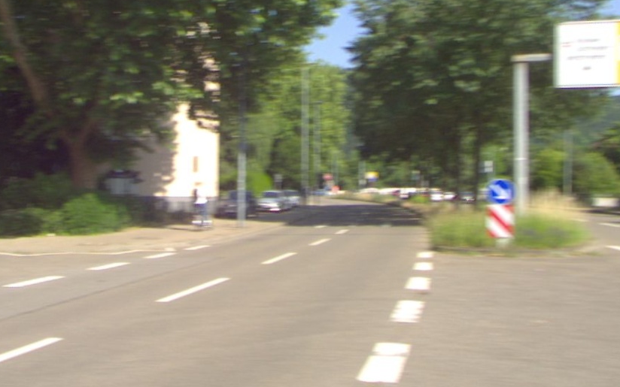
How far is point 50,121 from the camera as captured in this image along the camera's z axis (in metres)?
25.1

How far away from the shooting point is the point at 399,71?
32639 mm

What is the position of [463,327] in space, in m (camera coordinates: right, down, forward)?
(1.67, 1.44, 8.65)

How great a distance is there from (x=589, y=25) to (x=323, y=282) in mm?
20107

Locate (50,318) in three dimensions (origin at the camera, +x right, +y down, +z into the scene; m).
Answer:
(-3.11, 1.46, 8.48)

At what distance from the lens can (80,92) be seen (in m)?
22.0

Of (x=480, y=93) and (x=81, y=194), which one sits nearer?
(x=81, y=194)

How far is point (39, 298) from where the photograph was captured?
398 inches

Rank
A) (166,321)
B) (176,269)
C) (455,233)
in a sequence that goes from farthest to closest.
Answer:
(455,233), (176,269), (166,321)

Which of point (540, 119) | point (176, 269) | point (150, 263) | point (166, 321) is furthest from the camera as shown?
point (540, 119)

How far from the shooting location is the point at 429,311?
9615mm

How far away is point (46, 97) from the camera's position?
25.2 meters

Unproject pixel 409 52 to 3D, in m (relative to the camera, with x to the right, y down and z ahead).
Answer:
(4.31, -6.06, 34.25)

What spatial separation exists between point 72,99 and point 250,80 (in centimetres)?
945

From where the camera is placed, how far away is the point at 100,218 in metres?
23.7

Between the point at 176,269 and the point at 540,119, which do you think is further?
the point at 540,119

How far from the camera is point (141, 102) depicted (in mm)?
23625

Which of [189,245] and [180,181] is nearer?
[189,245]

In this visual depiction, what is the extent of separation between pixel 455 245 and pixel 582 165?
6295 cm

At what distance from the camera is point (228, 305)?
9.88 m

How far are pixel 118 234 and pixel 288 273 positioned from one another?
37.9 feet

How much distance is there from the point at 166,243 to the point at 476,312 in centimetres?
1341

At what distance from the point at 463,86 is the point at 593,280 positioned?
56.5ft
